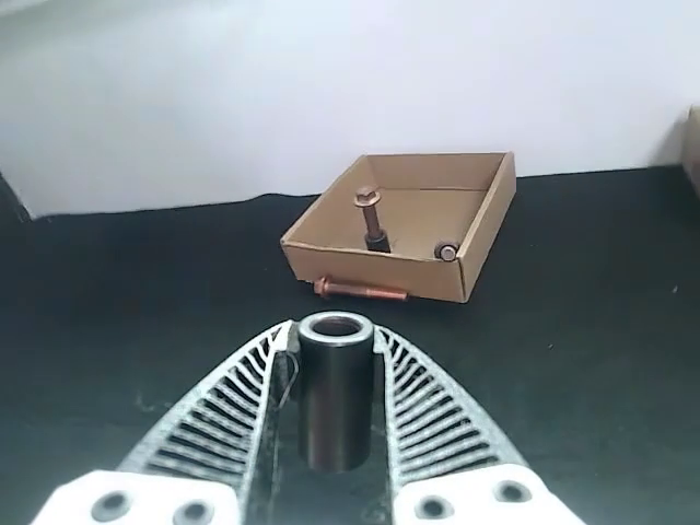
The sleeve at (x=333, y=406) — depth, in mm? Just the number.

124

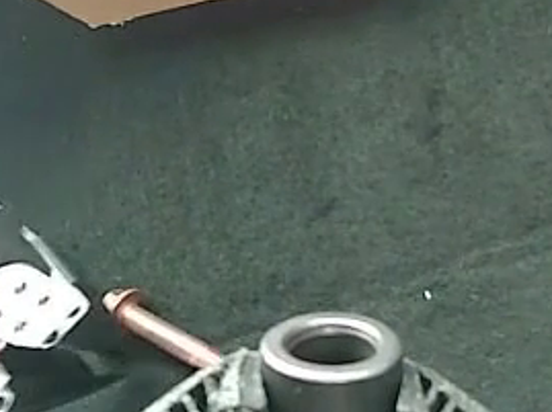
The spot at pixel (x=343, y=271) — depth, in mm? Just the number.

324

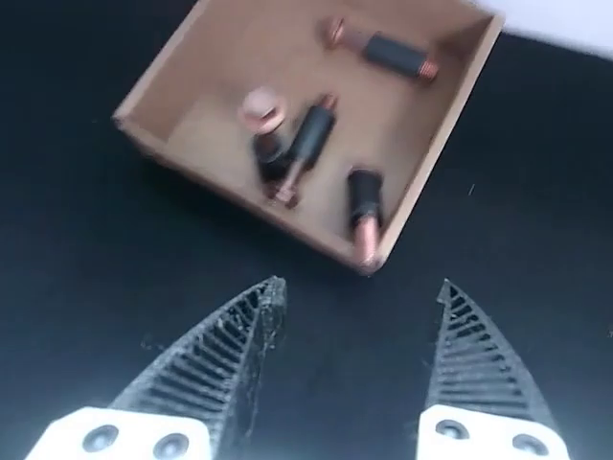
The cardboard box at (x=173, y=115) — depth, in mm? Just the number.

255

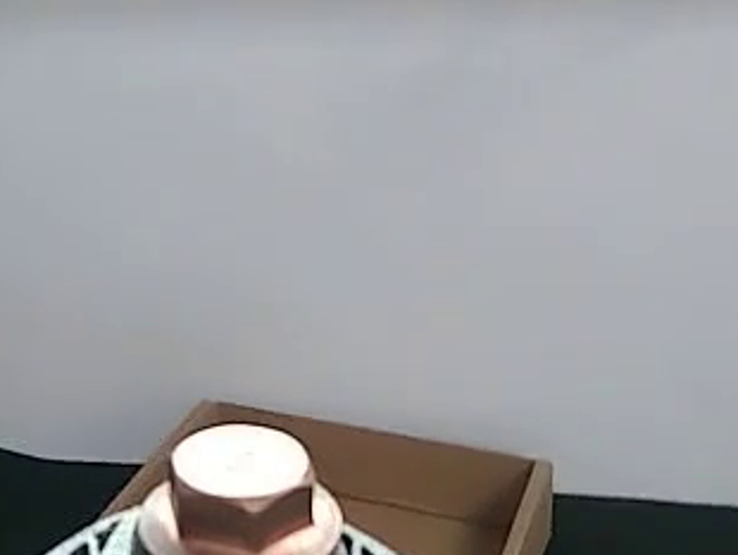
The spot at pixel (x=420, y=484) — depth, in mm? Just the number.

535

